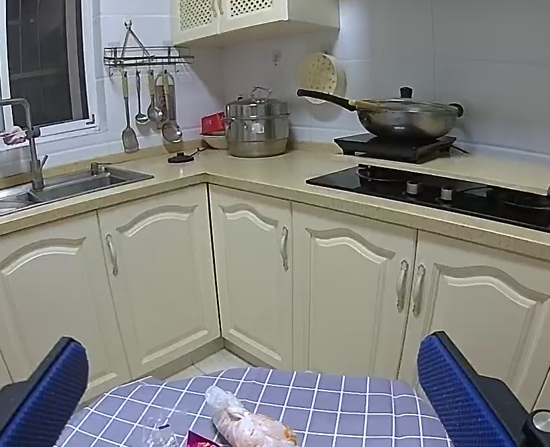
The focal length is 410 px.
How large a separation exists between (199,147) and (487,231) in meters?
1.57

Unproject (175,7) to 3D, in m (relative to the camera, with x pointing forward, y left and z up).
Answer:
(1.800, 0.485, 1.081)

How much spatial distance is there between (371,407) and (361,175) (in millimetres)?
919

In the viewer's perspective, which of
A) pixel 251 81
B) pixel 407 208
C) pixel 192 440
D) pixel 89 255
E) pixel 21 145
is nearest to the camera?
pixel 192 440

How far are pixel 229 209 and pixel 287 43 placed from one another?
0.89 meters

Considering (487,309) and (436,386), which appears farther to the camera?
(487,309)

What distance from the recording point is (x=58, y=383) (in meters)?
0.09

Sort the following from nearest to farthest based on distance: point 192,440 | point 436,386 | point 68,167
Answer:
point 436,386 → point 192,440 → point 68,167

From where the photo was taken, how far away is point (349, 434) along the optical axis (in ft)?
1.39

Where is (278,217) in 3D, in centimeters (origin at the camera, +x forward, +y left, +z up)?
(126.9, -1.0, 2.0)

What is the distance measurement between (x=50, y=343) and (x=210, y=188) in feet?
2.58

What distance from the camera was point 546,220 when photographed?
83.4 centimetres

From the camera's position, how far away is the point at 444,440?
393 millimetres

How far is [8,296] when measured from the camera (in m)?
1.02

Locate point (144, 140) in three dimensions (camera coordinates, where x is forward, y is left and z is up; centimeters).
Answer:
(189.2, 63.2, 40.3)

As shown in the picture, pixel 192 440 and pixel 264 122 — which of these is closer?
pixel 192 440

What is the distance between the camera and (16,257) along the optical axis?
1.02 m

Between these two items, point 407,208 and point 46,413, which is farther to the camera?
point 407,208

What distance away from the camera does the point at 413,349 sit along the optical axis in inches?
40.54

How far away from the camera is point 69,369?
0.10m

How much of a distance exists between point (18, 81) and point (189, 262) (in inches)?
44.23

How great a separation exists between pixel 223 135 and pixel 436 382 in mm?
1902

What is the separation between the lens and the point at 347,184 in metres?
1.20
